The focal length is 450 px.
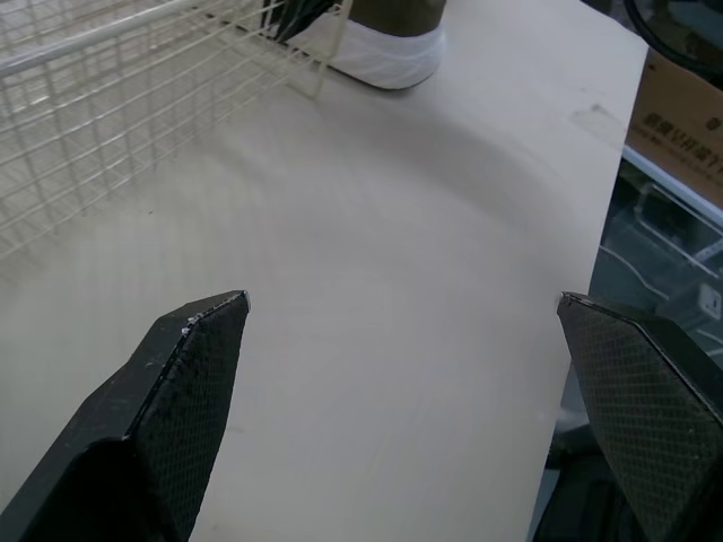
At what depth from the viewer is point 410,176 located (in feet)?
0.99

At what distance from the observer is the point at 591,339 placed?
3.34 inches

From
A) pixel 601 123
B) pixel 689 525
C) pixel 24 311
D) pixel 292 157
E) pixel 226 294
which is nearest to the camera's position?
pixel 689 525

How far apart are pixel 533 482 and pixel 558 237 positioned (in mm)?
173

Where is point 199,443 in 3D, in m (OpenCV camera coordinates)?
(-0.027, 0.029, 0.073)

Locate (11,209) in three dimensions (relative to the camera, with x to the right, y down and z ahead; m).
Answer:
(-0.168, -0.029, 0.209)

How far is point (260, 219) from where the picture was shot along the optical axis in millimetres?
247

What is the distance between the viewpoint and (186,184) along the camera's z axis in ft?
0.81

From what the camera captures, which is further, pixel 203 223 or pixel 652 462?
pixel 203 223

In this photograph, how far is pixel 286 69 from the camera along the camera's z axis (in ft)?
1.05

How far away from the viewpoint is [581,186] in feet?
1.18

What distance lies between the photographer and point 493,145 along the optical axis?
13.88 inches

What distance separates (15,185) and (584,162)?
401mm

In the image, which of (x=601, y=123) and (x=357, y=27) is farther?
(x=601, y=123)

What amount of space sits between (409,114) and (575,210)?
14.7 centimetres

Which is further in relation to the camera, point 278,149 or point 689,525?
point 278,149

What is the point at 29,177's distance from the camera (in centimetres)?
21.9

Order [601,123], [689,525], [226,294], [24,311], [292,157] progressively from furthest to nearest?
1. [601,123]
2. [292,157]
3. [24,311]
4. [226,294]
5. [689,525]

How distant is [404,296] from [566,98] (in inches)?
12.41

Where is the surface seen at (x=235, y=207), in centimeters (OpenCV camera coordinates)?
(-7.2, -3.5, 24.7)

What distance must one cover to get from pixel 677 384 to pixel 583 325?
0.03 m

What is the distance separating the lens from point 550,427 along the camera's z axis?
0.23m

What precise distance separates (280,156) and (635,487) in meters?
0.25
